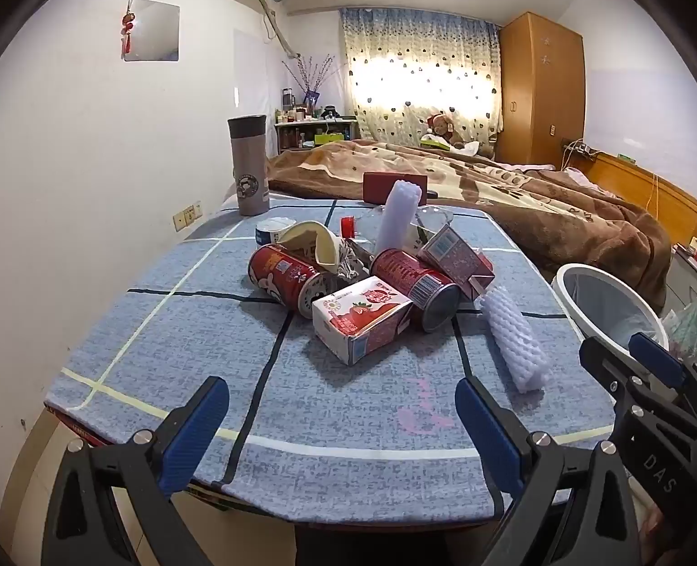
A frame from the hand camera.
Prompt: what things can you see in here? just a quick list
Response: cans, cartons, tumbler, foam sleeves, bin, bed, wardrobe, curtains

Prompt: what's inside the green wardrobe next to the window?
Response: the wardrobe by the window is brown wood, not green, and its doors are shut so you can't see inside.

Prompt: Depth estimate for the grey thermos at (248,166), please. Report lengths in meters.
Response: 0.465 metres

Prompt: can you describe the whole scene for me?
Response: a pile of empty-looking packaging sits on a table with a blue-grey patterned cloth, with a tall tumbler standing near the back. behind it is a bedroom with a brown patterned blanket on the bed, a bright curtained window and a wooden wardrobe. black gripper fingers with blue pads reach in from the bottom and the right.

